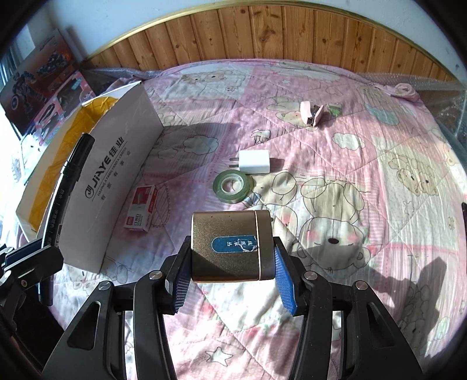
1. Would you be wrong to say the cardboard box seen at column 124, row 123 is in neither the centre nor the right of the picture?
No
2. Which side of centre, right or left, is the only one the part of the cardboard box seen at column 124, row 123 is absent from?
Right
